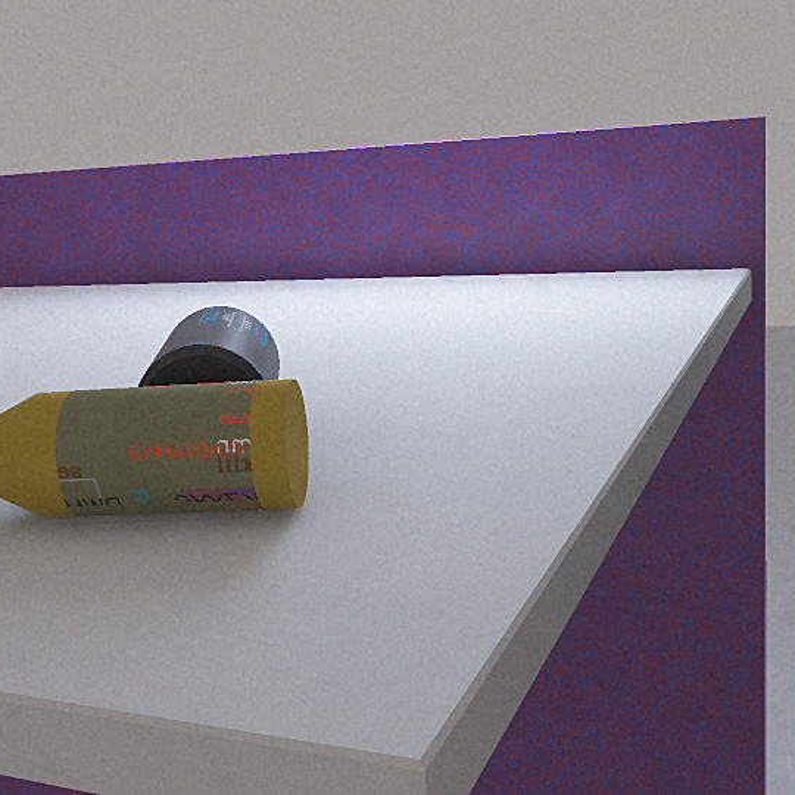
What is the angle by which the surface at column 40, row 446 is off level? 67 degrees
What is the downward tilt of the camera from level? 14 degrees
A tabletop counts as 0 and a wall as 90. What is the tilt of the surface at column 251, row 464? 89 degrees
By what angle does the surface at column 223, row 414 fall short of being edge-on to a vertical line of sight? 45 degrees
